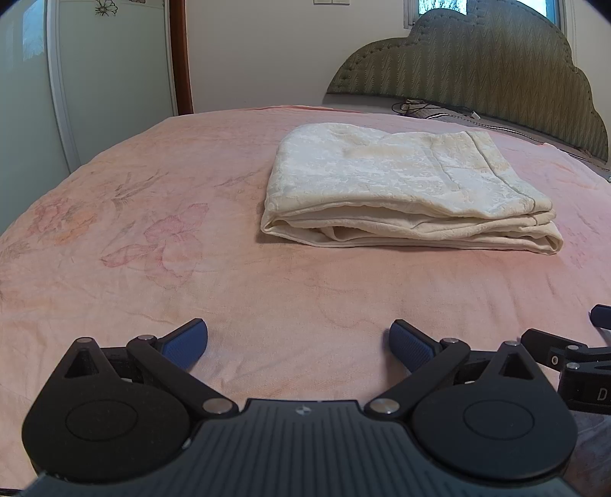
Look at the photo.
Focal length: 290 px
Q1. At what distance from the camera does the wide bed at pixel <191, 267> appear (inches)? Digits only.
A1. 7.6

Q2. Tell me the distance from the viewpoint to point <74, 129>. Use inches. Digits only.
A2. 23.7

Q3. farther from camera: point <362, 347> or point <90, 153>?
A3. point <90, 153>

